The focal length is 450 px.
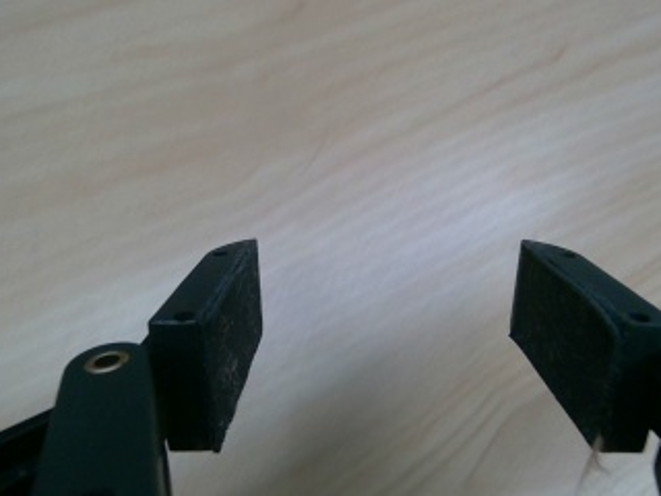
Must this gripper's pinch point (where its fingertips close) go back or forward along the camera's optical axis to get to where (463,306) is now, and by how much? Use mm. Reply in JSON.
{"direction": "forward", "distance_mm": 35}

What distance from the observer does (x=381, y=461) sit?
12.7cm

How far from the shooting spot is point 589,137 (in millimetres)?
185

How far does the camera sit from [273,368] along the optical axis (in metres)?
0.140

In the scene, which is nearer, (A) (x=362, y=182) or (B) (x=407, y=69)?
(A) (x=362, y=182)

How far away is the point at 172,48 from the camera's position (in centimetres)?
21.5

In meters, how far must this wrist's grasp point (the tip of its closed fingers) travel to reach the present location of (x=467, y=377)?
0.050

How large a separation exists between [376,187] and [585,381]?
0.368 ft

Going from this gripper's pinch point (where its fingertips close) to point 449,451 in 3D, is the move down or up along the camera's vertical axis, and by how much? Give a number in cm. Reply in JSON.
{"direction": "down", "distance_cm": 5.1}

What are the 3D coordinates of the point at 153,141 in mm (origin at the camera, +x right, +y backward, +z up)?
(-73, -186, 44)

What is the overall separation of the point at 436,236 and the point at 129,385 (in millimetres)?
121

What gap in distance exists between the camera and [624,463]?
0.124 m

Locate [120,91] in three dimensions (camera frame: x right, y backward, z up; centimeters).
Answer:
(-9.3, -20.1, 6.9)

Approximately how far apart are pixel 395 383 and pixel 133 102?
0.529ft

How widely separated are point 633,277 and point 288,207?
0.125 m

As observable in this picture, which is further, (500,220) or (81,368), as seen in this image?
(500,220)

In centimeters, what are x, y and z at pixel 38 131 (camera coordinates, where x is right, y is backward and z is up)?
(-12.2, -19.0, 4.9)

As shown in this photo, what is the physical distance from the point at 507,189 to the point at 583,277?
99mm

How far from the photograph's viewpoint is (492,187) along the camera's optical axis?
17.3 cm

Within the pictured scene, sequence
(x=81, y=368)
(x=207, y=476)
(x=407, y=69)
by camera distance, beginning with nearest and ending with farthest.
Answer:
(x=81, y=368) < (x=207, y=476) < (x=407, y=69)

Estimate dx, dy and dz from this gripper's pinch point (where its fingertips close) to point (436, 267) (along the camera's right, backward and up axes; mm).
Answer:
(24, -43, 1)

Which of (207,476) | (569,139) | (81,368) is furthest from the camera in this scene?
(569,139)

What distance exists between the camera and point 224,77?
0.672 feet

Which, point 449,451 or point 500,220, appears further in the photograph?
point 500,220

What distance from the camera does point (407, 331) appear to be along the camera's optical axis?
0.476 ft

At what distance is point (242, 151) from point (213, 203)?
2.7 cm

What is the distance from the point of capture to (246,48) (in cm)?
21.4
